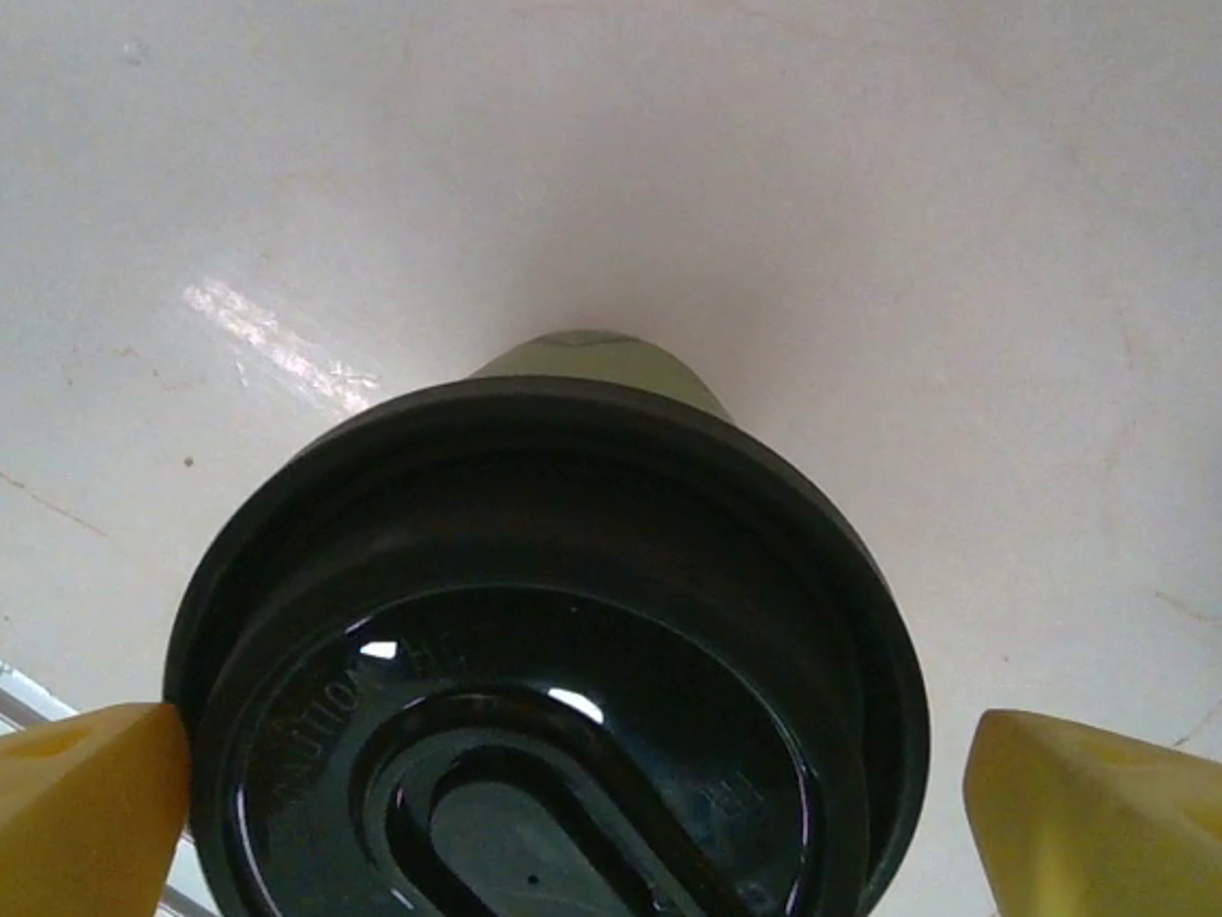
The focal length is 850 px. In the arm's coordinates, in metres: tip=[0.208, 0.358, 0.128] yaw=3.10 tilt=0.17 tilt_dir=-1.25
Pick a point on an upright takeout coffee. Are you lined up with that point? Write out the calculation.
Upright takeout coffee: pixel (550, 662)
Going straight down, the gripper lands at: (579, 748)
Error right in the picture ≈ -0.003 m
Error up in the picture ≈ 0.017 m
Picture right, in the arm's axes = (cos(yaw), sin(yaw)) = (cos(3.10), sin(3.10)) = (-0.999, 0.042)
Picture up, in the arm's axes = (-sin(yaw), cos(yaw)) = (-0.042, -0.999)
Move = error right * picture right + error up * picture up = -0.003 * (-0.999, 0.042) + 0.017 * (-0.042, -0.999) = (0.002, -0.017) m
Target = tip + move = (0.208, 0.358) + (0.002, -0.017) = (0.210, 0.341) m
Distance to move = sqrt(0.002^2 + (-0.017)^2) = 0.017 m
Lined up (within 0.02 m)? 0.017 < 0.02, so yes
